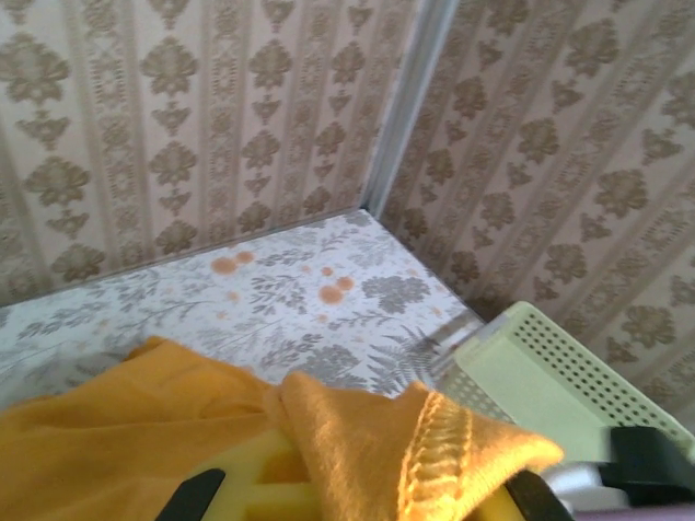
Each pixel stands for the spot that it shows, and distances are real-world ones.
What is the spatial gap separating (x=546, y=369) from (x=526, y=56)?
0.487m

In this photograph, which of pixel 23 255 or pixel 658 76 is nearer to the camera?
pixel 658 76

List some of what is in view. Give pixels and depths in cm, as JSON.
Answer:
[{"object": "tabletop", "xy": [316, 296], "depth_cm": 70.0}, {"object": "t-shirt", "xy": [141, 438], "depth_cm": 36.2}, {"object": "stitched hem", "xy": [436, 450], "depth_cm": 6.8}]

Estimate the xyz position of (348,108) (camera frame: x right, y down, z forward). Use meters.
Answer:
(0.002, -0.264, 0.743)

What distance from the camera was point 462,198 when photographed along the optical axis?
77.8 centimetres

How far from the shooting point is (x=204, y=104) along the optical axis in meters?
0.571

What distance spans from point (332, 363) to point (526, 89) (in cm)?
49.9

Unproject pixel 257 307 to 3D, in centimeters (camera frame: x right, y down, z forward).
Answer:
(-13.8, 7.1, 65.6)

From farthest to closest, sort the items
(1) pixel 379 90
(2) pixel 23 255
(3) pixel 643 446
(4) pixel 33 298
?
1. (1) pixel 379 90
2. (4) pixel 33 298
3. (2) pixel 23 255
4. (3) pixel 643 446

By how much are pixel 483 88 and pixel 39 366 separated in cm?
73.7

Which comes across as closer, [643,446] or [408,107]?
[643,446]

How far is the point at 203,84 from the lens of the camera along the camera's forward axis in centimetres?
55.2

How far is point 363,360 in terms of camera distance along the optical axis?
630 millimetres

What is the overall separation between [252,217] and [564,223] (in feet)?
1.698

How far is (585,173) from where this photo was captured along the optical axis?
601 mm

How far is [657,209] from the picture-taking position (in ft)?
1.792

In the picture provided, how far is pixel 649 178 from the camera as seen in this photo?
0.543 m

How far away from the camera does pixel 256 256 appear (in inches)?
28.85
